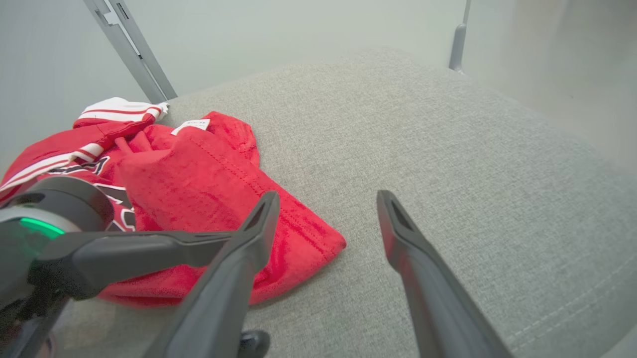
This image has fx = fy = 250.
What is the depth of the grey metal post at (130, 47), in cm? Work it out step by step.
Actual size ~ 7.6 cm
Endpoints: (119, 55), (144, 39)
Apparent size = sqrt((144 - 119)**2 + (55 - 39)**2) = 30 px
Distance = focal length * actual size / apparent size = 250 * 7.6 / 30 = 63.3 cm
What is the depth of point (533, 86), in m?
0.92
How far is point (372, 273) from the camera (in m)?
0.16
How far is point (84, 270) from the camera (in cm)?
9.3
